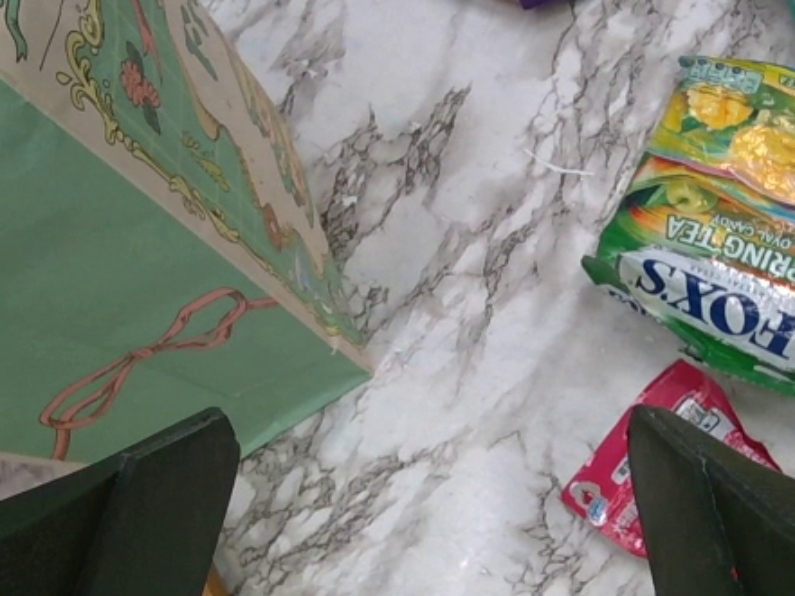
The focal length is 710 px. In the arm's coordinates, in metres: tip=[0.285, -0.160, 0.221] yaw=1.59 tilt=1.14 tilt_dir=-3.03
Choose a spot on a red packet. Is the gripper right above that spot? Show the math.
Red packet: pixel (599, 492)
Spot straight below the gripper: (536, 475)
Gap right in the picture ≈ 0.030 m
Gap up in the picture ≈ -0.010 m
Picture right, in the arm's axes = (cos(yaw), sin(yaw)) = (cos(1.59), sin(1.59)) = (-0.019, 1.000)
Picture up, in the arm's axes = (-sin(yaw), cos(yaw)) = (-1.000, -0.019)
Move = gap right * picture right + gap up * picture up = 0.030 * (-0.019, 1.000) + (-0.010) * (-1.000, -0.019) = (0.009, 0.030) m
New position = tip + move = (0.285, -0.160) + (0.009, 0.030) = (0.294, -0.130) m
Length of the move = sqrt(0.009^2 + 0.030^2) = 0.031 m
Lined up (within 0.02 m)? 0.031 >= 0.02, so no
